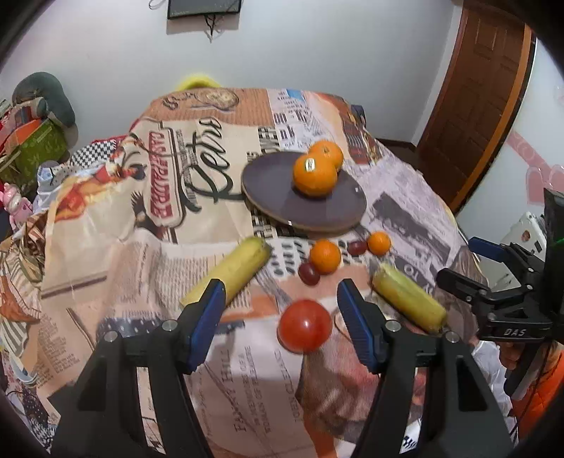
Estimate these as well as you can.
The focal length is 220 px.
Input: Estimate the distance between the camera and point column 307, row 260. In centimeters, please.
Output: 24.9 centimetres
Input: Work out which of point column 311, row 409 and point column 299, row 43 is closer to the camera.
Output: point column 311, row 409
Input: Now determine: point column 236, row 210 or point column 228, row 353, which is farther from the camera?
Output: point column 236, row 210
Input: From where the camera stands, is point column 202, row 291 or point column 277, row 90 closer?
Output: point column 202, row 291
